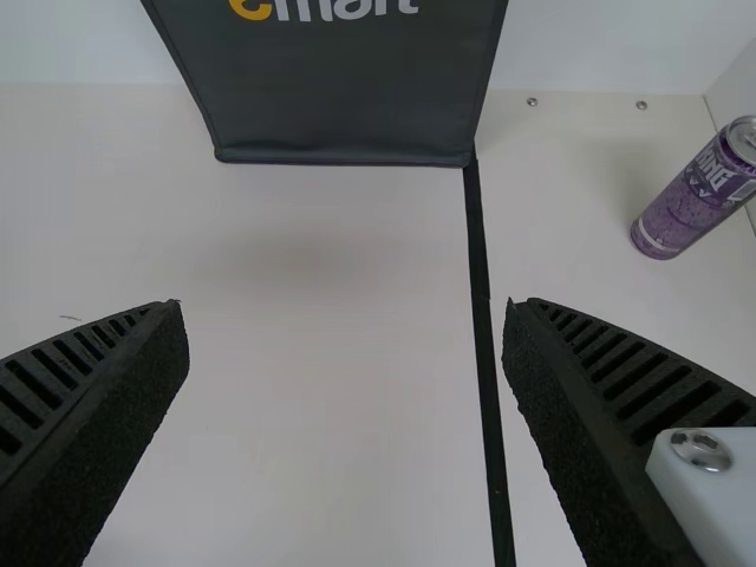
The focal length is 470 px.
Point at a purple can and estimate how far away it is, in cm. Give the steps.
Location: (715, 186)
Endpoints: (684, 170), (730, 214)
Size in pixels = sqrt((730 - 684)^2 + (214 - 170)^2) = 64 px
Real size: about 5.6 cm
Depth = focal length * real size / size in pixels = 470 * 5.6 / 64 = 41.1 cm
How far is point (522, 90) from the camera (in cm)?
59.6
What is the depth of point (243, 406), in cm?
42.4
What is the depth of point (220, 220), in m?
0.504
